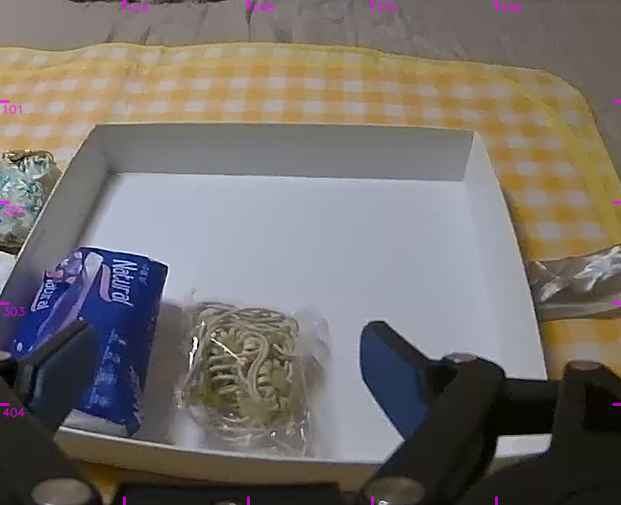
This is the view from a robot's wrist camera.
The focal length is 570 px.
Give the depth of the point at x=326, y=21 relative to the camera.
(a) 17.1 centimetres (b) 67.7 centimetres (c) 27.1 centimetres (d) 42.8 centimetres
(b) 67.7 centimetres
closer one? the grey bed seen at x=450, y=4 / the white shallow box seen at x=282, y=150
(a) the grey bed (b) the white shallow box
(b) the white shallow box
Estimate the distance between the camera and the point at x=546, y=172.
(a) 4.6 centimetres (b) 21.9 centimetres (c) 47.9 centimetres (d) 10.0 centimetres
(c) 47.9 centimetres
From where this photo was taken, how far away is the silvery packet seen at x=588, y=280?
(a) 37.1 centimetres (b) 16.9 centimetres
(a) 37.1 centimetres
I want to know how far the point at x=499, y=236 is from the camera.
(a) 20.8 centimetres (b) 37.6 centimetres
(b) 37.6 centimetres
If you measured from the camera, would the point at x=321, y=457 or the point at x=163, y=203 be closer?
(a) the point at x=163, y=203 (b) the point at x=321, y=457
(b) the point at x=321, y=457
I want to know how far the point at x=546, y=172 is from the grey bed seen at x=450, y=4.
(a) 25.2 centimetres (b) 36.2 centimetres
(b) 36.2 centimetres
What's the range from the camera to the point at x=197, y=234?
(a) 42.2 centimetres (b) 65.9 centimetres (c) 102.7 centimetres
(a) 42.2 centimetres
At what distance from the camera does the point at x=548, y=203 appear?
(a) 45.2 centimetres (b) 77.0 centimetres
(a) 45.2 centimetres
